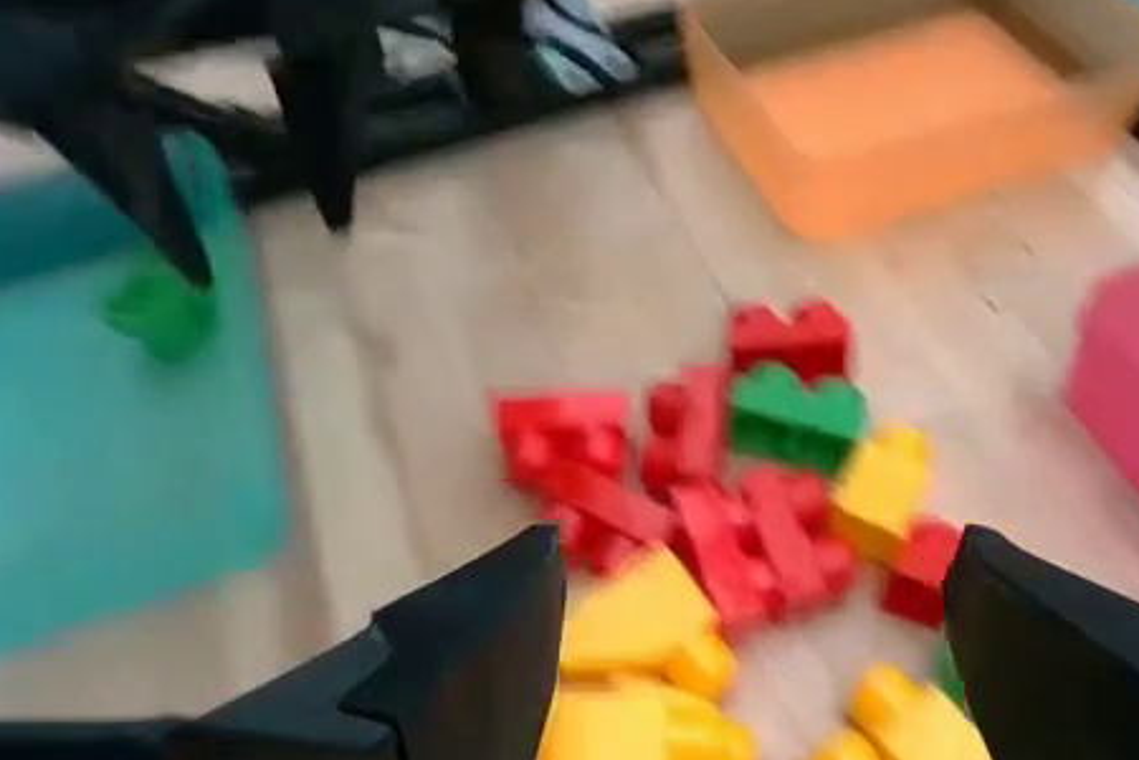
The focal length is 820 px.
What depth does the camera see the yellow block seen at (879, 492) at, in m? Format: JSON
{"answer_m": 0.356}
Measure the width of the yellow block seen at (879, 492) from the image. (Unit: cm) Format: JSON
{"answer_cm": 3.5}
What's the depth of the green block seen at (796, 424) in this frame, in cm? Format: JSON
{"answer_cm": 37.5}
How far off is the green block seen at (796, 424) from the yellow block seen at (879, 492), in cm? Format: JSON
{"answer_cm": 4.9}
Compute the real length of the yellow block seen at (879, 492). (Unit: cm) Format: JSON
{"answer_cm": 6.3}
